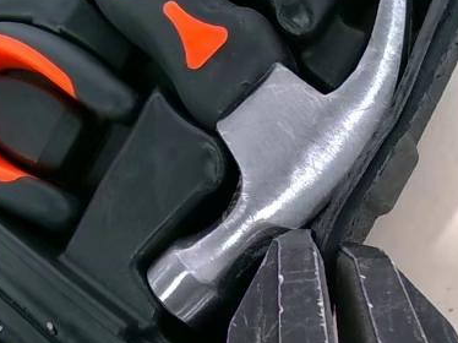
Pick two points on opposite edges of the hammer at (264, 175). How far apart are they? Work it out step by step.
Real span ≈ 8.0 cm
Opposite edges: (153, 291), (404, 31)
Span in the image = sqrt((404 - 153)^2 + (291 - 31)^2) = 361 px
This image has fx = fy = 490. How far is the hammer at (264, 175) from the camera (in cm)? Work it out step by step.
Distance from the camera = focal length * real span / span in the image = 490 * 8.0 / 361 = 10.9 cm
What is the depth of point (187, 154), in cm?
12.9
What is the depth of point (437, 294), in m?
0.132
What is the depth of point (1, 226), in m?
0.140
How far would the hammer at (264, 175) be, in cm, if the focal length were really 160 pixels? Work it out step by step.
Distance from the camera = focal length * real span / span in the image = 160 * 8.0 / 361 = 3.5 cm
